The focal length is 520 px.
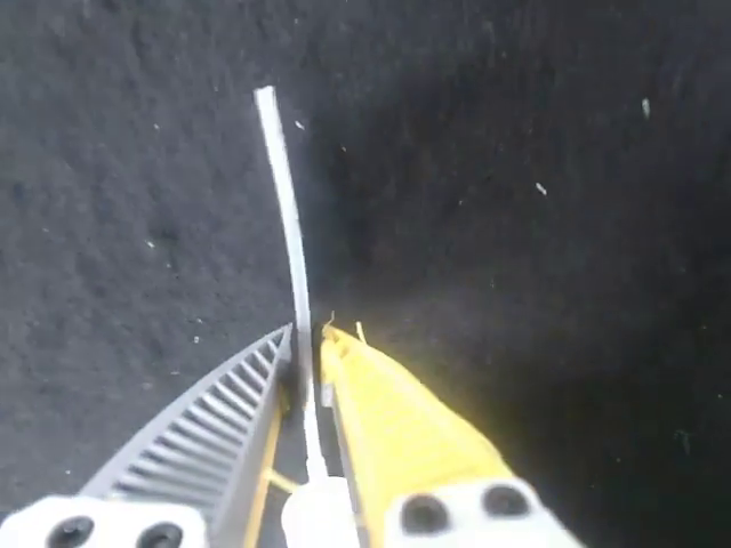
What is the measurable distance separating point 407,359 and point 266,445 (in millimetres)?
56

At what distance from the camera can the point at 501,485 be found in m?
0.079

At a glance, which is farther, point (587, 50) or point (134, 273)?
point (134, 273)

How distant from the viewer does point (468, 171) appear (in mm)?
135

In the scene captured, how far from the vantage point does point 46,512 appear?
0.234 feet

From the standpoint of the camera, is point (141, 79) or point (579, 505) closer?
point (141, 79)

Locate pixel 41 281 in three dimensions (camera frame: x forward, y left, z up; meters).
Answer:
(0.154, 0.092, -0.004)

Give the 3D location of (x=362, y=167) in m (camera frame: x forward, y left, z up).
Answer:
(0.137, -0.002, 0.026)

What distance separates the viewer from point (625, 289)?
0.140 m

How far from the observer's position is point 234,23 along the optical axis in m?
0.130

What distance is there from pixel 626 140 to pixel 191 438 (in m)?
0.120

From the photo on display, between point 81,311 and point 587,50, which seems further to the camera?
point 81,311

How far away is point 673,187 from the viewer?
0.433 feet

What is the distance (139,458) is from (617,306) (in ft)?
0.400

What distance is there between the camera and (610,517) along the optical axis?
0.525 feet

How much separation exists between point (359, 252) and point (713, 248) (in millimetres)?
92

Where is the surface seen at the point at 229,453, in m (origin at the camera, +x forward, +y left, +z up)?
(0.092, 0.022, -0.033)

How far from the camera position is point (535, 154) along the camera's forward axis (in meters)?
0.132

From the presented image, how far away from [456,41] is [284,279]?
0.250ft

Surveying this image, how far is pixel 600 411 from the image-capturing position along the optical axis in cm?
15.0

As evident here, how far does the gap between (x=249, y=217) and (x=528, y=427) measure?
0.102 metres
